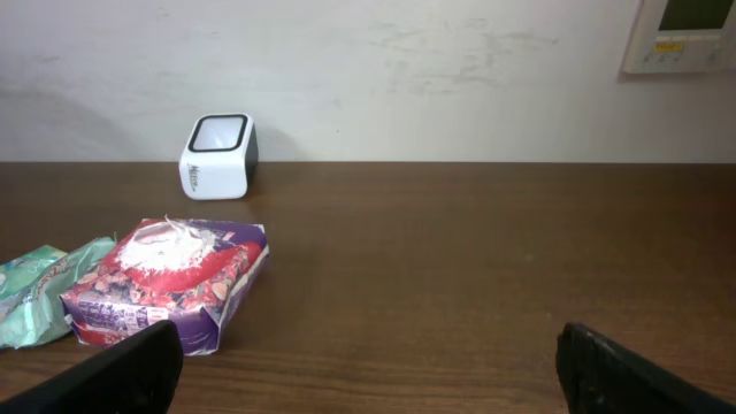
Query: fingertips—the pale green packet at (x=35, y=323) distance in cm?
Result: 31.9
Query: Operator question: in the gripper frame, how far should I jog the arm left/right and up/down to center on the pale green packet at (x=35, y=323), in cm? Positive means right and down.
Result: (-25.3, 12.8)
